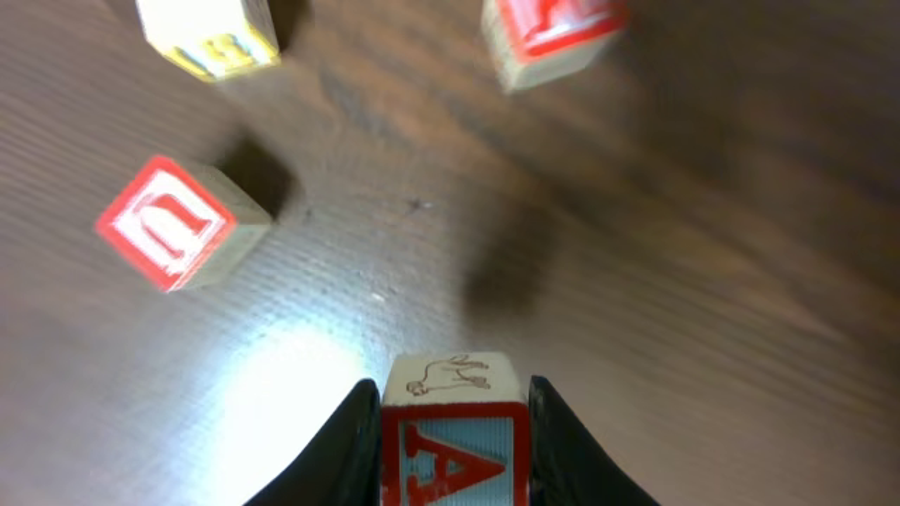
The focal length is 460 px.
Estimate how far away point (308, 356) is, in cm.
16.5
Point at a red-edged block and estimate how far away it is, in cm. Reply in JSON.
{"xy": [183, 224], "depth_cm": 13.3}
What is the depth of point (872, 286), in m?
0.160
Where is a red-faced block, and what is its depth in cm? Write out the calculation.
Location: (454, 405)
Opposite edges: (383, 429), (528, 429)
Size in pixels = 528 - 383 = 145 px
Actual size ~ 2.5 cm
Depth = focal length * actual size / size in pixels = 460 * 2.5 / 145 = 7.9 cm
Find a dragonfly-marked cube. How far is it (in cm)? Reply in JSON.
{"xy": [211, 34], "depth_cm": 13.2}
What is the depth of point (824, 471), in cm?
16.3
